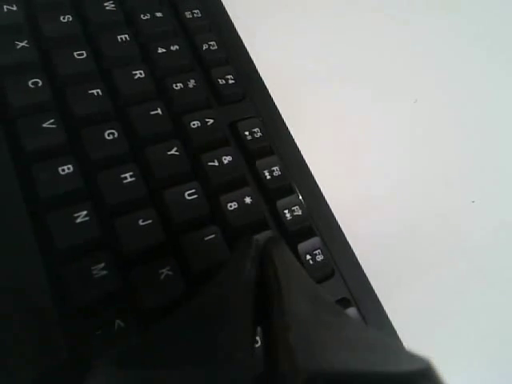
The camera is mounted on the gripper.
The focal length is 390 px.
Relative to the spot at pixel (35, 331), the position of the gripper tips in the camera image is higher.
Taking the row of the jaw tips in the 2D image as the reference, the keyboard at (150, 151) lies above it.
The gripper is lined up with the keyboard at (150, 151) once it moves 4.2 centimetres to the left and 2.9 centimetres up.
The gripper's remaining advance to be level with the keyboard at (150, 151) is 4.7 centimetres.
